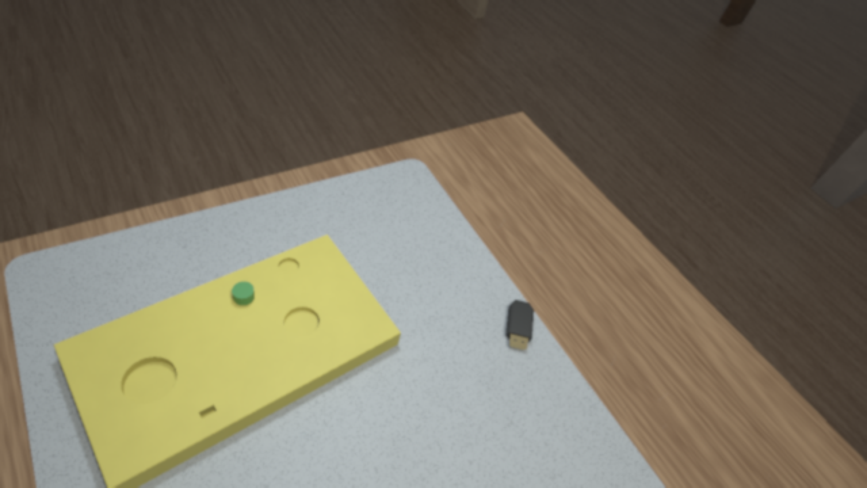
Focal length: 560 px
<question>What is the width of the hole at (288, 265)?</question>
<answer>0.6 inches</answer>
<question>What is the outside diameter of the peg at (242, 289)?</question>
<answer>0.6 inches</answer>
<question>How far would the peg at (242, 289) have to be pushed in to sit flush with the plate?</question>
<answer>0.4 inches</answer>
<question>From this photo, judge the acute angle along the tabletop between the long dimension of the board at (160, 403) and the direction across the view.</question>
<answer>36°</answer>
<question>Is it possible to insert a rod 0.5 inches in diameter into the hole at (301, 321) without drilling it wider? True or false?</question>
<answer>true</answer>
